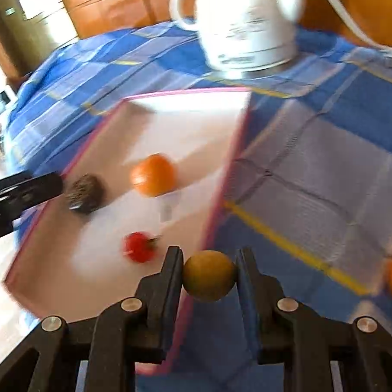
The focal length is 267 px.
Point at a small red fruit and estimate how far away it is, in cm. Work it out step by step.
Pixel: (140, 247)
Endpoints: (122, 247), (156, 247)
Apparent size = 156 − 122 = 34 px
True size ≈ 2.6 cm
Distance from the camera = focal length × true size ÷ apparent size = 267 × 2.6 ÷ 34 = 20.4 cm
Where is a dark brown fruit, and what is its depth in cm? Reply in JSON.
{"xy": [85, 193], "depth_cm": 24.9}
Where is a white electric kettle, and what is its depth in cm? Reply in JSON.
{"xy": [248, 19], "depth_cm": 29.9}
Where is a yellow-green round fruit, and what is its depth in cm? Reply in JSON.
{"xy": [210, 274], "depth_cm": 9.9}
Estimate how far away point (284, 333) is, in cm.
6.6
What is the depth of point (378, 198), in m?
0.200
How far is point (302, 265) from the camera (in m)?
0.180
